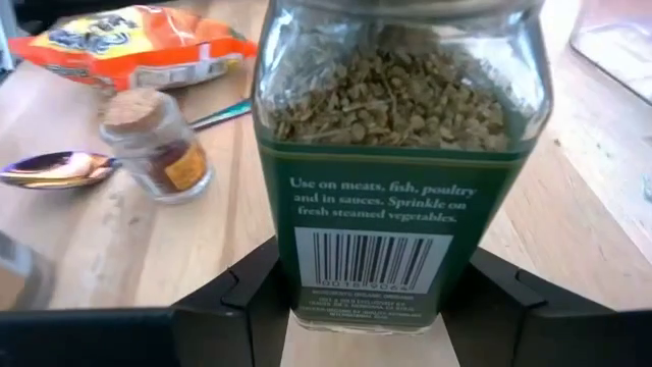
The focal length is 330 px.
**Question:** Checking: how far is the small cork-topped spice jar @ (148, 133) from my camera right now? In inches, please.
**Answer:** 6.2in

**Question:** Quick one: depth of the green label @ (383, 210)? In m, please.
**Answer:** 0.059m

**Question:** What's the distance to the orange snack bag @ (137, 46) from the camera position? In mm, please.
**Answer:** 206mm

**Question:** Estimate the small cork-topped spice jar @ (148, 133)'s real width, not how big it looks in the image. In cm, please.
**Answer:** 3.7cm

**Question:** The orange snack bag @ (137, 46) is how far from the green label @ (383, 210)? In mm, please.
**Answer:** 217mm

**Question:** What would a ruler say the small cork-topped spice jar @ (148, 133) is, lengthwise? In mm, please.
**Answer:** 64mm

